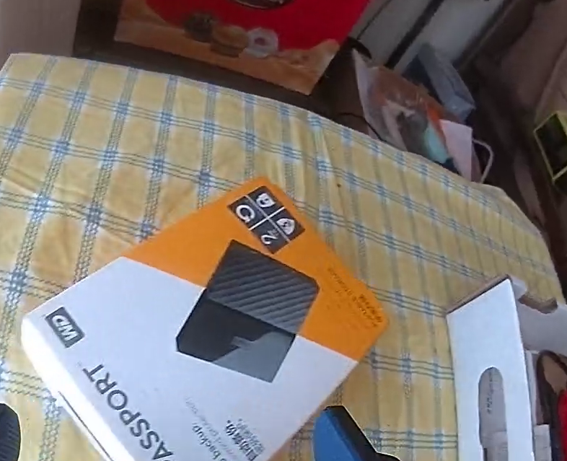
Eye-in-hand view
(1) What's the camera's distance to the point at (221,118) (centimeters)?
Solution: 30.1 cm.
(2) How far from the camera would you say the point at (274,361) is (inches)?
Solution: 6.9 in.
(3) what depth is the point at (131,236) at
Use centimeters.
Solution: 21.9 cm.
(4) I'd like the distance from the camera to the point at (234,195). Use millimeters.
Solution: 213 mm.
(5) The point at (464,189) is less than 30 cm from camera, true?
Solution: No.
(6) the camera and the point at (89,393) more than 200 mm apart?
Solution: No.
